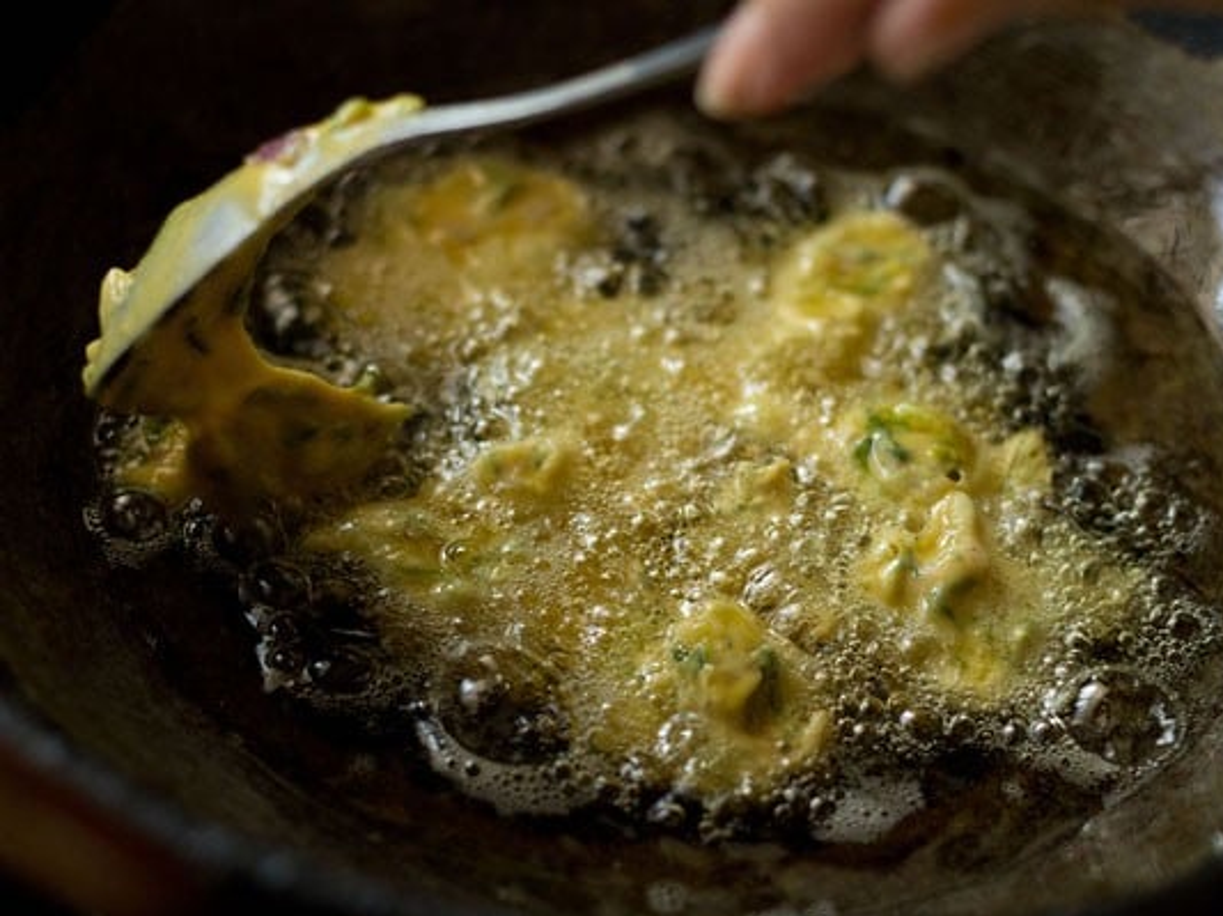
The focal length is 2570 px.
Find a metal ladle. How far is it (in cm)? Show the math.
Pixel: (290, 182)
Edges: (88, 347), (712, 26)
Size in the image = √((712 − 88)² + (347 − 26)²) = 702 px
True size ≈ 13.8 cm
Distance from the camera = focal length × true size / size in the image = 2570 × 13.8 / 702 = 50.5 cm
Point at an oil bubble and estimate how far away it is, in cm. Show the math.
Pixel: (1123, 719)
Edges: (1068, 699), (1180, 738)
Size in the image = √((1180 − 1068)² + (738 − 699)²) = 119 px
True size ≈ 2.4 cm
Distance from the camera = focal length × true size / size in the image = 2570 × 2.4 / 119 = 51.8 cm
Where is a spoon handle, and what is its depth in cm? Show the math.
Pixel: (563, 92)
Edges: (386, 141), (714, 40)
Size in the image = √((714 − 386)² + (141 − 40)²) = 343 px
True size ≈ 6.7 cm
Distance from the camera = focal length × true size / size in the image = 2570 × 6.7 / 343 = 50.2 cm
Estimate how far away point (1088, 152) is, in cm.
63.2
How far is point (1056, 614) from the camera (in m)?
0.529
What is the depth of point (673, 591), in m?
0.524
